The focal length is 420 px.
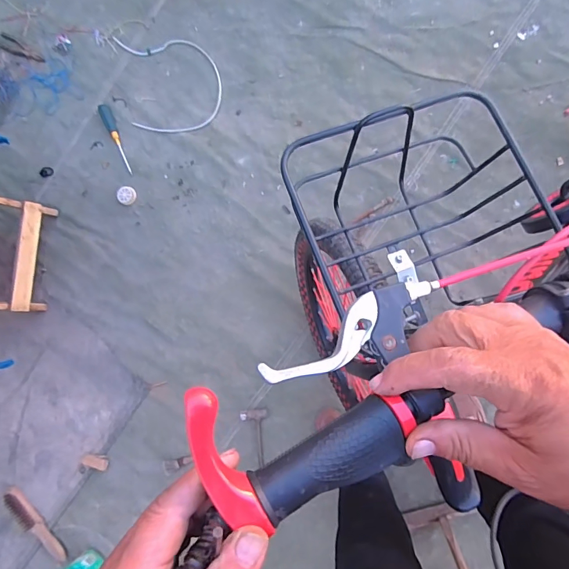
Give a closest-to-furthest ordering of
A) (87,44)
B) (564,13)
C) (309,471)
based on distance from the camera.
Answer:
1. (309,471)
2. (564,13)
3. (87,44)

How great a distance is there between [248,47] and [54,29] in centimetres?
54.6

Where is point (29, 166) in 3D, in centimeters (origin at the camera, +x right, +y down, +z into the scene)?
(-71.6, -33.1, 116.8)

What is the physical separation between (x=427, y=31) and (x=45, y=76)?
103.1cm

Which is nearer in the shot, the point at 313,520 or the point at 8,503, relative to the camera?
the point at 313,520

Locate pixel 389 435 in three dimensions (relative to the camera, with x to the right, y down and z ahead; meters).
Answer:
(0.059, 0.085, 0.234)

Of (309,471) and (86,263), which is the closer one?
(309,471)

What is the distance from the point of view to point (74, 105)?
3.807 ft

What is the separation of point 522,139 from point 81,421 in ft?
4.58

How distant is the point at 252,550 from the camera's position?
0.20 m

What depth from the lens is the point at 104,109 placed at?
114.4cm

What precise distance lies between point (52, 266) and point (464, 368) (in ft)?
4.02

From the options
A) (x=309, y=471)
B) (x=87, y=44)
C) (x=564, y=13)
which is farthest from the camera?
(x=87, y=44)

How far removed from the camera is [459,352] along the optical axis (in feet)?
0.71

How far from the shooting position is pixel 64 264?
3.847 ft

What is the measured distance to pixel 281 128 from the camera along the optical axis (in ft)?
3.60

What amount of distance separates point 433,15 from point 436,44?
0.235 feet

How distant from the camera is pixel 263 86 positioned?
1098mm

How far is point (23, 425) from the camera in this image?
3.948 feet

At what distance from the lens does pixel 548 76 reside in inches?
39.10

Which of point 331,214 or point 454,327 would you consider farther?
point 331,214

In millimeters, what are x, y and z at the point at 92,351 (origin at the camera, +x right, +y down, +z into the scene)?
(-543, 189, 1172)

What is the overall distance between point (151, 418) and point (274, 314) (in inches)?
18.16
